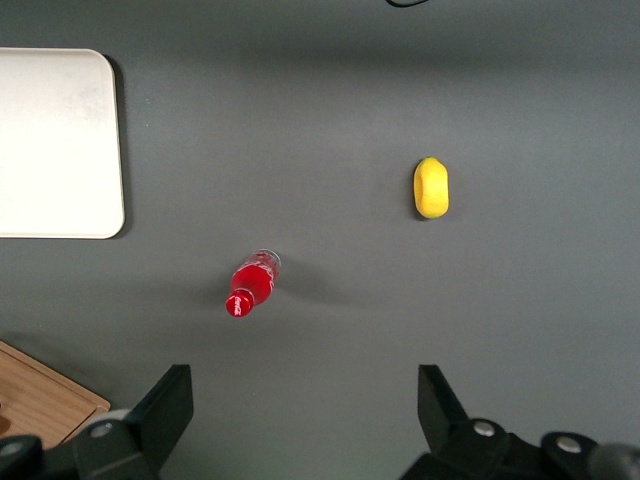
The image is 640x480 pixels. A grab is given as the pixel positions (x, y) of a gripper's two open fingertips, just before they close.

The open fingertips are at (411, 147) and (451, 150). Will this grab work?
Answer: No

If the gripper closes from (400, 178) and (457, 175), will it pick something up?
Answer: Yes

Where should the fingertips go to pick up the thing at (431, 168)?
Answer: [[405, 187], [453, 191]]

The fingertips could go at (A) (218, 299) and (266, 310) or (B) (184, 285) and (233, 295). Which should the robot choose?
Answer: A

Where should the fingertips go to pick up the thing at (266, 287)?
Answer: [[218, 280], [273, 308]]

